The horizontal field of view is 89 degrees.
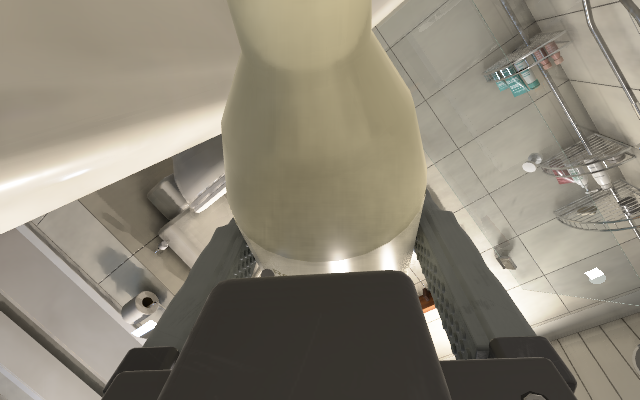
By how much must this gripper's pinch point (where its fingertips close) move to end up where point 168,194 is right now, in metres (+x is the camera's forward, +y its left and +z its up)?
(1.117, 0.601, 0.020)

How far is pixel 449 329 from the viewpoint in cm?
9.1

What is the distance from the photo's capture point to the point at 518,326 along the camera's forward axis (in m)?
0.076

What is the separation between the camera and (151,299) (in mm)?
1174

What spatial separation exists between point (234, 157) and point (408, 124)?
44mm

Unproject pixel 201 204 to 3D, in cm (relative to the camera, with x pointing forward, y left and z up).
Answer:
(118.2, 42.7, -1.6)

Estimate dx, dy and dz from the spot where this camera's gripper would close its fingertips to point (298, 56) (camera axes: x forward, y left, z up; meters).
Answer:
(-0.105, 0.011, 0.027)

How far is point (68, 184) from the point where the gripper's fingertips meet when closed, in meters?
0.168

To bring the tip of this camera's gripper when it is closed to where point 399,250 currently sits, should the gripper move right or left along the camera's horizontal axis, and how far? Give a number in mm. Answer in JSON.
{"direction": "right", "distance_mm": 18}

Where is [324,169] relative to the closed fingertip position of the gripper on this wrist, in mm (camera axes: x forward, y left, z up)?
(-95, 6, 6)

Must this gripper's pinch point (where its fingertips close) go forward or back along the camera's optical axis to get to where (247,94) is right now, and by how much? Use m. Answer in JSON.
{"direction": "back", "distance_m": 0.095}

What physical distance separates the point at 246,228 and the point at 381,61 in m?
0.057

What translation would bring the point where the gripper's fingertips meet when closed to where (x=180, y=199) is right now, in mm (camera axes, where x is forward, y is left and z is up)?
(1118, 555, 1)

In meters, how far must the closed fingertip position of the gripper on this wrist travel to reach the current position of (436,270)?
0.077

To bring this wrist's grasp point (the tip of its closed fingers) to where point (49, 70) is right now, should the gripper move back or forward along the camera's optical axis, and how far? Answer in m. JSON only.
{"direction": "forward", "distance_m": 0.021}

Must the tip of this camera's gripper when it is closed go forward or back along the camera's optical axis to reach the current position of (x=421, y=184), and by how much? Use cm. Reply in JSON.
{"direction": "back", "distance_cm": 7.4}

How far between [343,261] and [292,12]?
0.061m

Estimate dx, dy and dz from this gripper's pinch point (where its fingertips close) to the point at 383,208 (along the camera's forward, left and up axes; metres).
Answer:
(-0.085, -0.009, -0.003)

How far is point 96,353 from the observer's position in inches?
75.64

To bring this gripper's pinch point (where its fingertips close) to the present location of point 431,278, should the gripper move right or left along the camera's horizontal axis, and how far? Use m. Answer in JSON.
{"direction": "right", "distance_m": 0.030}
